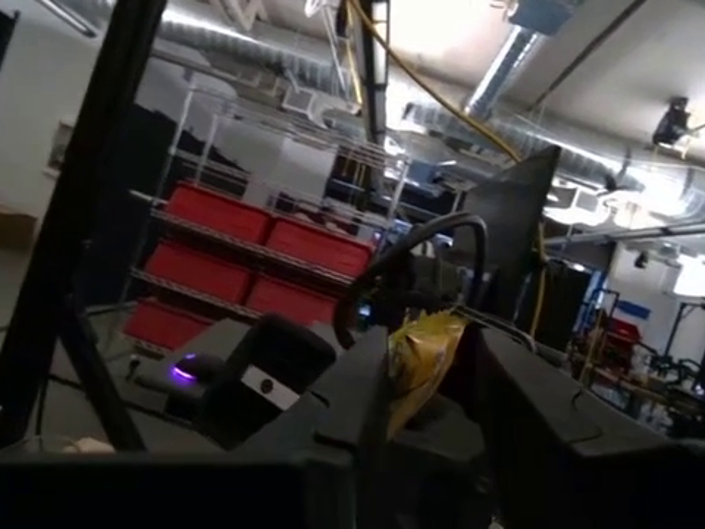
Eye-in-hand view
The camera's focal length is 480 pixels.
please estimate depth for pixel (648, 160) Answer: 4.33 m
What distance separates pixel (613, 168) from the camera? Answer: 4.43 m
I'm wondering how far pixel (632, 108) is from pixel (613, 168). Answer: 0.65 m
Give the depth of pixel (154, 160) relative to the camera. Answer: 3.01 m
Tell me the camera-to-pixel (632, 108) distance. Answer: 3.93 m
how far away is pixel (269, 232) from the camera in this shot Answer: 2.57 m
